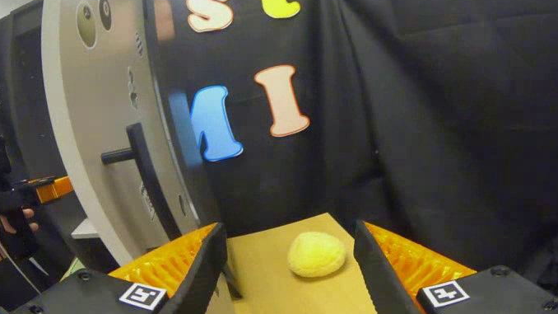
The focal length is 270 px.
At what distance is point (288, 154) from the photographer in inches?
41.32

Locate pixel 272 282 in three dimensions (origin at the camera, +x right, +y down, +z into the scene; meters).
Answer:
(-0.023, 0.423, 0.702)

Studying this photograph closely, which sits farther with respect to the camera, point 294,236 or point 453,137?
point 294,236

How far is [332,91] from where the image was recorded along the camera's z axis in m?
1.023

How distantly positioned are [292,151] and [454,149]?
24.01 inches

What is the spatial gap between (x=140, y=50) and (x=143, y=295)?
409 millimetres

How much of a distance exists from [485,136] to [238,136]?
85.7cm

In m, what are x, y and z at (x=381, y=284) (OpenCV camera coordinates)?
(0.044, 0.066, 0.099)

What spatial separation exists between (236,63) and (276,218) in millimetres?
727

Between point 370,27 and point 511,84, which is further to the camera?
point 370,27

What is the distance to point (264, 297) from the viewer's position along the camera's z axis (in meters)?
0.639

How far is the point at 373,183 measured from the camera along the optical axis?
3.474 ft

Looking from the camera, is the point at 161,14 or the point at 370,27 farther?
the point at 370,27

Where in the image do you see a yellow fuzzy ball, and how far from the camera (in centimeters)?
(317, 254), 68.7 centimeters

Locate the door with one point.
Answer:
[88, 104]

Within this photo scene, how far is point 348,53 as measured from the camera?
96.2 centimetres

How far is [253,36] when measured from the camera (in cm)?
93.9

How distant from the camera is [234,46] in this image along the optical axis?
0.927m

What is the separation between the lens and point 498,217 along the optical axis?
619 millimetres
